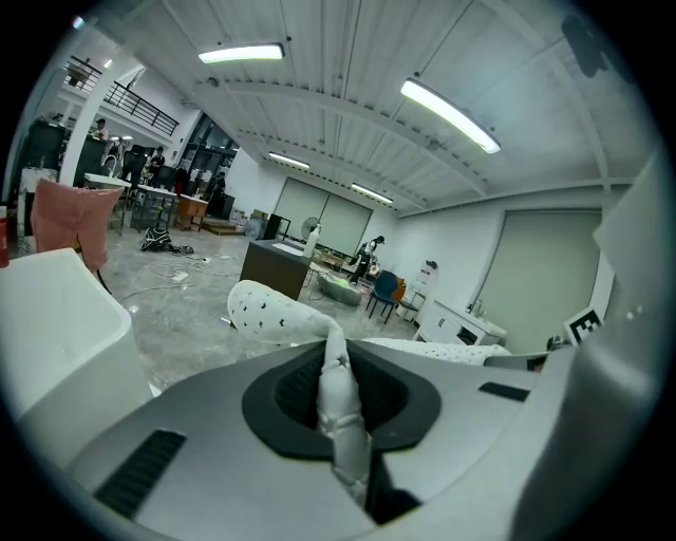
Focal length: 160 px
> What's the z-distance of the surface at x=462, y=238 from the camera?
I'd estimate 2552 millimetres.
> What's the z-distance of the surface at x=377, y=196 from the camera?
I'd estimate 3964 millimetres.
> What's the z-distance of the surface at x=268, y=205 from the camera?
I'd estimate 5059 millimetres.
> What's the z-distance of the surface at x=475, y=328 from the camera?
I'd estimate 1361 millimetres.
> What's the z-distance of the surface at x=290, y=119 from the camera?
I'd estimate 2365 millimetres.
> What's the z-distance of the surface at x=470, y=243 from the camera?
I'd estimate 2325 millimetres.
